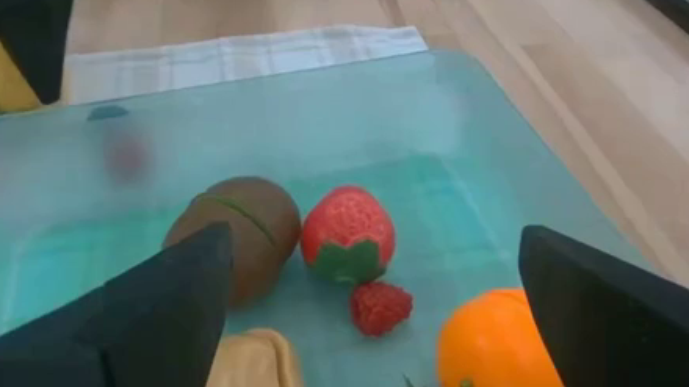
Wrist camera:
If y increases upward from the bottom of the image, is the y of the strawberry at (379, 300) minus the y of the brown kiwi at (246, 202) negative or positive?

negative

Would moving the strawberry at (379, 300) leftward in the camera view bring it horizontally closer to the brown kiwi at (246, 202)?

yes

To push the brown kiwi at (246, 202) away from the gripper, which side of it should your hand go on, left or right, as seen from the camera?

right

